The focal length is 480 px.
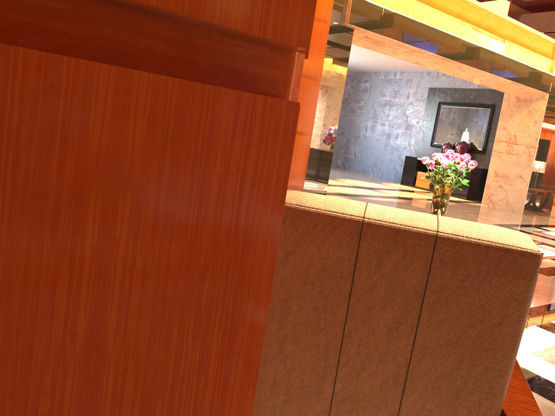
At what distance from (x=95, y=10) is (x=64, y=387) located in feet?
0.97

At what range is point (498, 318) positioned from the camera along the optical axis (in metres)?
0.94

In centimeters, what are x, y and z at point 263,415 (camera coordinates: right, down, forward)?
(-3, 54, 114)

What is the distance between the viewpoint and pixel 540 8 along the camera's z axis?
6.87m

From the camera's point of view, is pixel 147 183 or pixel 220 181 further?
pixel 220 181

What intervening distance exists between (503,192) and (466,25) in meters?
4.46

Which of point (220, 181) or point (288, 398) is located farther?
point (288, 398)

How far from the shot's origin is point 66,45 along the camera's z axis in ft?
1.18

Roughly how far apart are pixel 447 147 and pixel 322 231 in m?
13.2

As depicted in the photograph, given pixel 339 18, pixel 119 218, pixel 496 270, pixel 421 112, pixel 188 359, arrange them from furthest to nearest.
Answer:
1. pixel 421 112
2. pixel 339 18
3. pixel 496 270
4. pixel 188 359
5. pixel 119 218

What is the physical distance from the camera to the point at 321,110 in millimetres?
7126

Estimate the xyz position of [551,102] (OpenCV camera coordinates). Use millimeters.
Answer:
(6120, -1926, 10728)

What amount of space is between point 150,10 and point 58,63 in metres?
0.09

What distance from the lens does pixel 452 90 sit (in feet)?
45.2

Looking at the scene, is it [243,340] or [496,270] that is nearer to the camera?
[243,340]

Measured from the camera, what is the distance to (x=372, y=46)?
8.34m

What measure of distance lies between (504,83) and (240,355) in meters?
11.0

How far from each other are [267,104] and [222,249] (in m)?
0.14

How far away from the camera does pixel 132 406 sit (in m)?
0.42

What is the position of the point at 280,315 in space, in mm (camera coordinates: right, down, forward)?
(7, 282, 1066)

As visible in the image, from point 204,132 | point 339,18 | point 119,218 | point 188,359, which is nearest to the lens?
point 119,218

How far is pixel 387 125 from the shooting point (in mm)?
15742

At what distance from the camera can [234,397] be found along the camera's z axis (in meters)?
0.48
